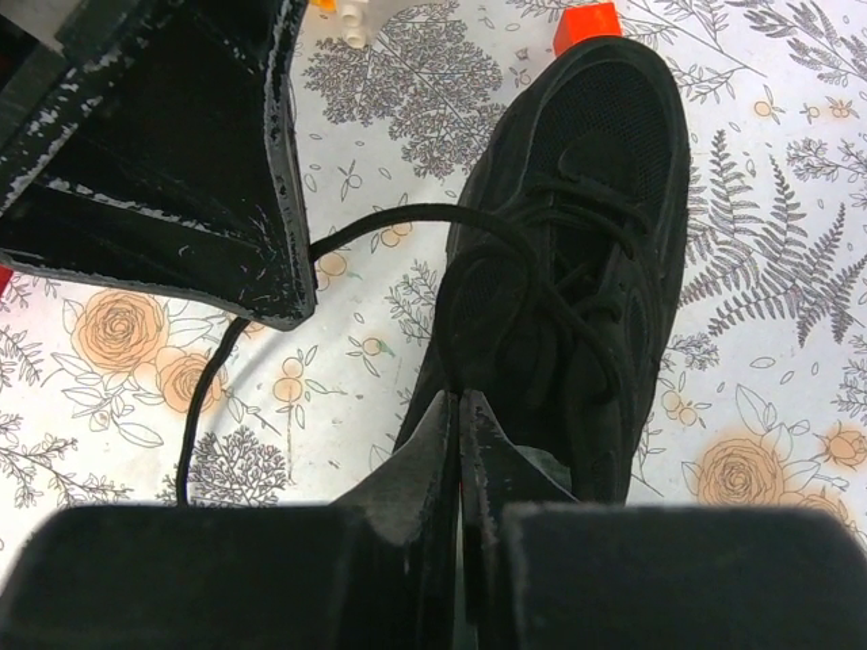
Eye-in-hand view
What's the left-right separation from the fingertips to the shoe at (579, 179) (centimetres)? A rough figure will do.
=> right by 4
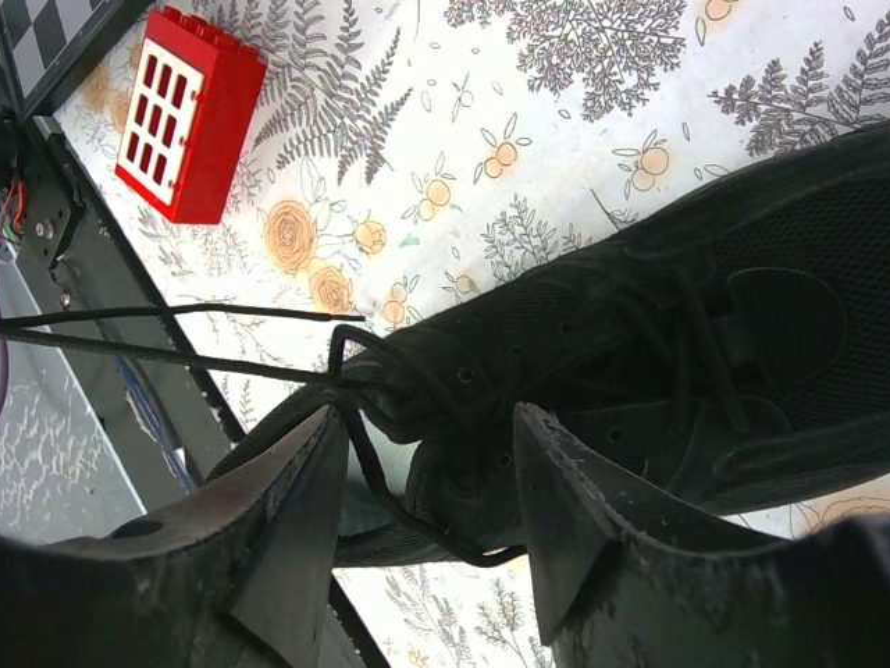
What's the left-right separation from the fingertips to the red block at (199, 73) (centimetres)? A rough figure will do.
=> left by 12
